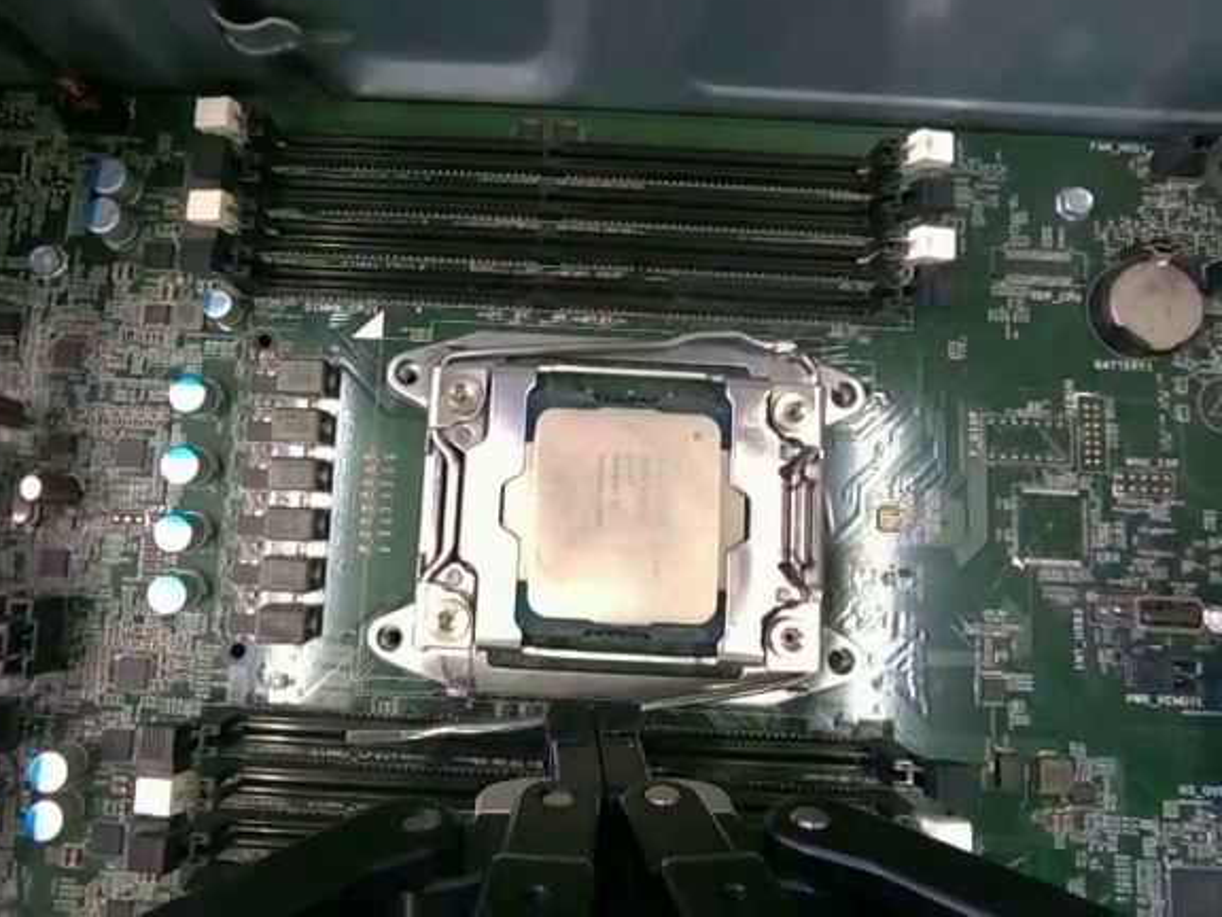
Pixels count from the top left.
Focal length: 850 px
### What's the minimum gripper opening that fits around the coin battery @ (1153, 300)? (Unit: cm) Number only.
2.5

### How far off is the coin battery @ (1153, 300) from whoever took this picture? (Unit: cm) Number only.
17.9

### Give me the range from the camera to the silver cpu cover @ (455, 504). (Unit: cm) Number only.
17.5

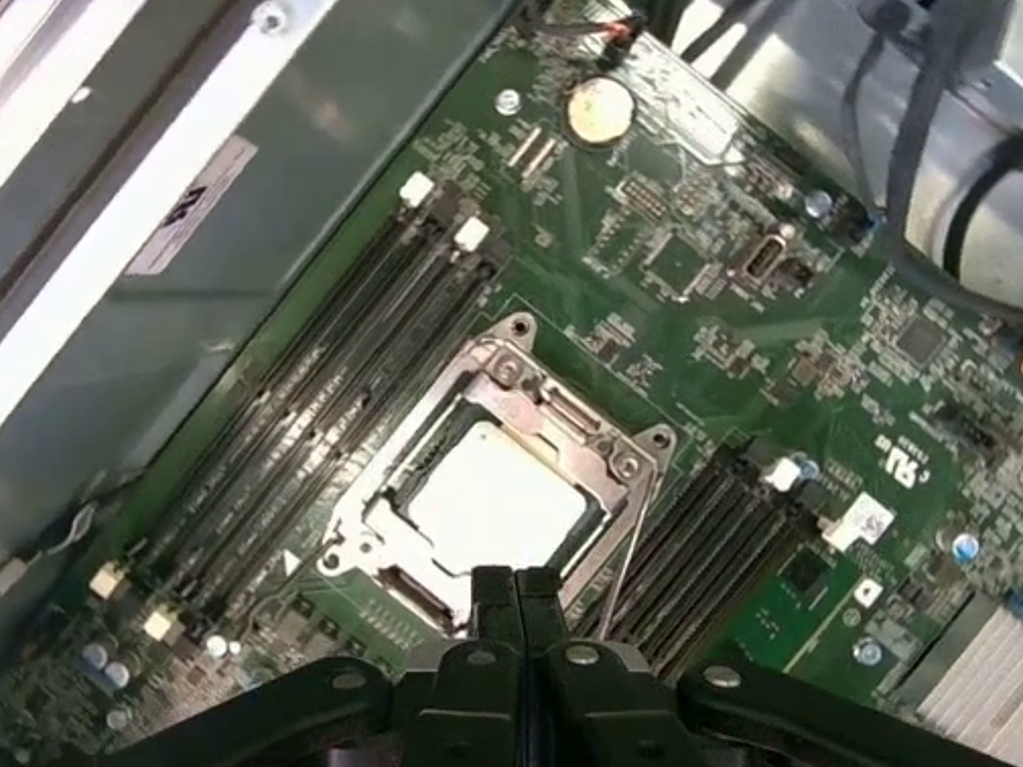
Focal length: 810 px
### What's the minimum gripper opening that fits around the pale silver cpu @ (492, 498)? (Unit: cm) Number only.
4.4

### How far off is the pale silver cpu @ (492, 498) from whoever took this picture? (Unit: cm) Number only.
24.2

### Give me the range from the camera to the cpu cover @ (591, 443). (Unit: cm) Number only.
24.8

